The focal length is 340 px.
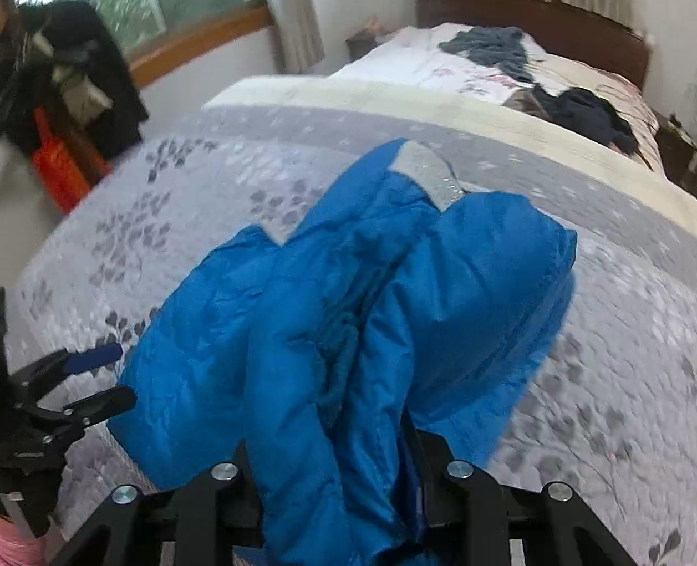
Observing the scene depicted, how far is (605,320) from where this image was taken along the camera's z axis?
28.4 centimetres

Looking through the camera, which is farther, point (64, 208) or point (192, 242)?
point (64, 208)

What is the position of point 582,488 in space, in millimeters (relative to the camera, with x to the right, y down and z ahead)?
(200, 165, 196)

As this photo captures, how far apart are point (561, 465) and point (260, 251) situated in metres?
0.34

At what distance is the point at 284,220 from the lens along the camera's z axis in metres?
0.41

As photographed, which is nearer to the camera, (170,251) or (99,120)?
(170,251)

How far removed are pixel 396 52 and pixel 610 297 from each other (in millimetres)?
1922

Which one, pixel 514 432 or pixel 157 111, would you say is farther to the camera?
pixel 157 111

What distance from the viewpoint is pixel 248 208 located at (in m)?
0.43

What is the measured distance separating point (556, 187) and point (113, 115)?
1.32 m

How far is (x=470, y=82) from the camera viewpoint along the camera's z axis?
4.398ft

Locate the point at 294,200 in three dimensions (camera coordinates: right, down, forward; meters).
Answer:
(-0.069, -0.107, 0.428)

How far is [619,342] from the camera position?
26.7 cm

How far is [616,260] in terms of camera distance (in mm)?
326

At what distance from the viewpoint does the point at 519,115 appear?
1.795ft

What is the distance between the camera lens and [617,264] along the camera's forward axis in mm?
323

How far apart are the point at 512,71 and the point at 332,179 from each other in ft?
5.63
